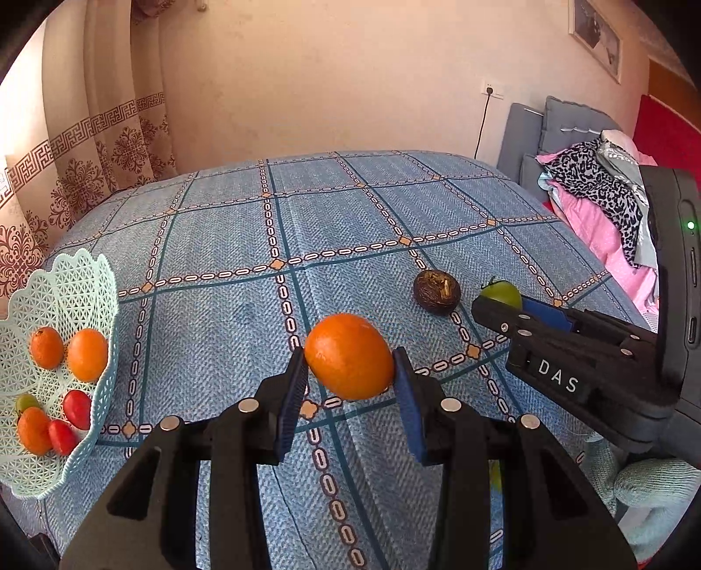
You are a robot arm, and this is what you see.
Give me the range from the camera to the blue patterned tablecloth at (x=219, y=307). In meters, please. I'd say 0.197 meters.
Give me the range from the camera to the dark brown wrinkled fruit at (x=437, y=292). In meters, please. I'd say 0.198 meters.
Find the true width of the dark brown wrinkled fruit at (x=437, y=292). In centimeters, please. It measures about 4.0 centimeters.
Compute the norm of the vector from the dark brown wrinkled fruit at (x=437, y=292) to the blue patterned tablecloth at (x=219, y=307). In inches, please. Straight line: 6.7 inches.
